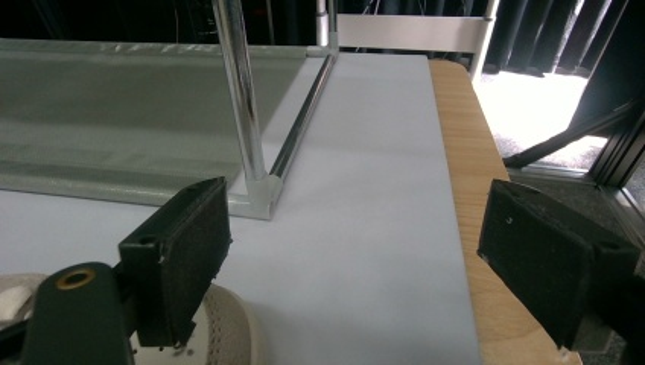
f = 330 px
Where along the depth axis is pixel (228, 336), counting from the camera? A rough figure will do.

I'd estimate 10cm.

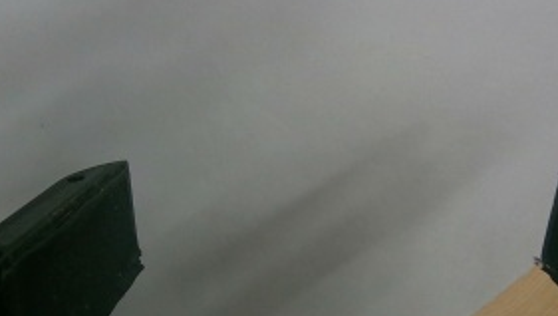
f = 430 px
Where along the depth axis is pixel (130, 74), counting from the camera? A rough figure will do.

I'd estimate 13cm.

